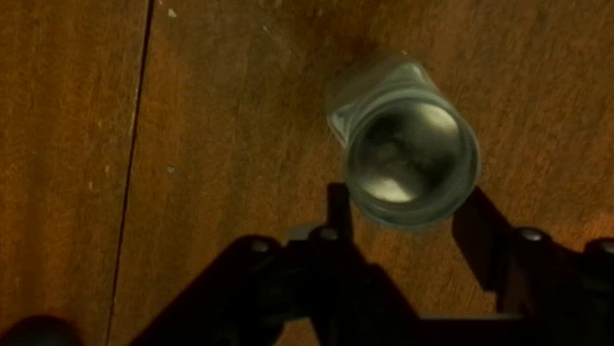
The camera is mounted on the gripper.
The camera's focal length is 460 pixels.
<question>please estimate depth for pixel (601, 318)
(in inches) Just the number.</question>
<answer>3.4</answer>
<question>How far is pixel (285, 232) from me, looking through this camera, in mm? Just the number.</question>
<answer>284</answer>
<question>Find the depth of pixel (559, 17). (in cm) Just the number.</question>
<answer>23.9</answer>
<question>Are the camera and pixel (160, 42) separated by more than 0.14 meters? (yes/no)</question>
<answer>yes</answer>
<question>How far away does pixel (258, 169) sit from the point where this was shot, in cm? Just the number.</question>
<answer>27.1</answer>
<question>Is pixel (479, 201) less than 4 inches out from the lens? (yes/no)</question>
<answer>no</answer>
